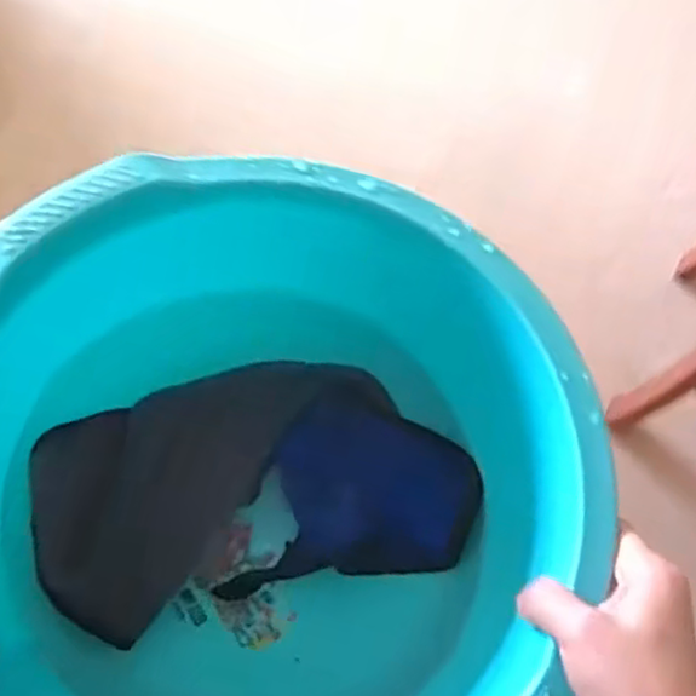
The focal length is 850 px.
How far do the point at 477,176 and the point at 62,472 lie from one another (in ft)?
5.450

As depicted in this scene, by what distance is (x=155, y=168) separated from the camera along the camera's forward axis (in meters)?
0.467

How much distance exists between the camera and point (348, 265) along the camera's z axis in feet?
1.692

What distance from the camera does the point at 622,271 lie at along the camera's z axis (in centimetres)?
182.3

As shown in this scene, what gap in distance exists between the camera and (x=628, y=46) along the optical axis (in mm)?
1859

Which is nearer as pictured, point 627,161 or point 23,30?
point 627,161

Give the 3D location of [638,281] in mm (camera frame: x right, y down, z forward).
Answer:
(615, -139, 1805)

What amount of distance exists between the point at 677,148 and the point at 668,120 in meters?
0.063

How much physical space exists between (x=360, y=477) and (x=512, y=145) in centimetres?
158.2

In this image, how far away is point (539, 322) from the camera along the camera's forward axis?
0.452 metres

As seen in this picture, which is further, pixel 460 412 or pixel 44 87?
pixel 44 87

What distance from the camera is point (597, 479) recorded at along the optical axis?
0.411m

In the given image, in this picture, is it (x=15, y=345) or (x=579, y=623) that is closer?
(x=579, y=623)

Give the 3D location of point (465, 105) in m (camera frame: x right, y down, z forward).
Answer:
(0.276, -0.570, 2.031)

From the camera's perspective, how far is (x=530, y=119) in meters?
1.948

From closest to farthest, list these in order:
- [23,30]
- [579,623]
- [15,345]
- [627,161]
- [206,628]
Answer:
1. [579,623]
2. [15,345]
3. [206,628]
4. [627,161]
5. [23,30]

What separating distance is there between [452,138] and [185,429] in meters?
1.665

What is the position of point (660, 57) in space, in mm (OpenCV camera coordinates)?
(670, -622, 1852)

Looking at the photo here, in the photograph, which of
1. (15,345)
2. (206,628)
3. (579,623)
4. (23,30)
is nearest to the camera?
(579,623)

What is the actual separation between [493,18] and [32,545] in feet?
5.885

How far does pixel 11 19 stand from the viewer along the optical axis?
87.02 inches

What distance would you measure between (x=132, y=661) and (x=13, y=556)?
94 millimetres

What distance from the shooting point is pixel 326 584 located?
52.5 cm
